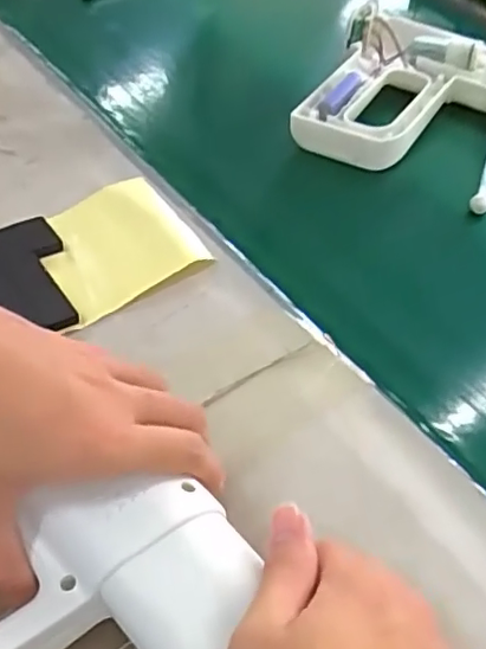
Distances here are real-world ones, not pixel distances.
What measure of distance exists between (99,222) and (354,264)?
254 mm

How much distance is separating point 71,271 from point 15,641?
24.1 centimetres

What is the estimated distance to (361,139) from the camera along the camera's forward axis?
20.09 inches

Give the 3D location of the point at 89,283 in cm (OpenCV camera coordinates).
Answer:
(-9.5, -2.4, 41.6)

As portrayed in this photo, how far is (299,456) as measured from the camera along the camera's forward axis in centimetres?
34.2

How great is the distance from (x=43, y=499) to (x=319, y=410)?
0.513 feet

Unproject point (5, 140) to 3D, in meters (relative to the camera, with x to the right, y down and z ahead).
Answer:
(-0.174, -0.133, 0.509)

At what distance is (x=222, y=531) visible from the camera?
0.26 m

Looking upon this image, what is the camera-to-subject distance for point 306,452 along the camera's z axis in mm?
344

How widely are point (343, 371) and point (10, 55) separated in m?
0.40

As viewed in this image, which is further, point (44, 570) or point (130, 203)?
point (130, 203)

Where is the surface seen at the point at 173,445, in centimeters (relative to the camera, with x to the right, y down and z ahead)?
(-2.9, 5.0, 26.7)

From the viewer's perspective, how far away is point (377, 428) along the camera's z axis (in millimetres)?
355

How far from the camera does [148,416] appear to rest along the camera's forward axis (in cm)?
27.0

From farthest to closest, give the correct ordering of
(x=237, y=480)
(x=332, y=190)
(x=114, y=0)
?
(x=114, y=0), (x=332, y=190), (x=237, y=480)

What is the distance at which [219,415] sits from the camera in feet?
1.19

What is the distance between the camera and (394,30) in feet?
2.02

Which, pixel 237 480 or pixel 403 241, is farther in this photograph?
pixel 403 241

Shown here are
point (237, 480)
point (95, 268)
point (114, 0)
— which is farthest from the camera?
point (114, 0)

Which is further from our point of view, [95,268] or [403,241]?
[403,241]

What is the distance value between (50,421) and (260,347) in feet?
0.55

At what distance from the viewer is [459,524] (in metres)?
0.31

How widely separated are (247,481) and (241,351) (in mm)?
81
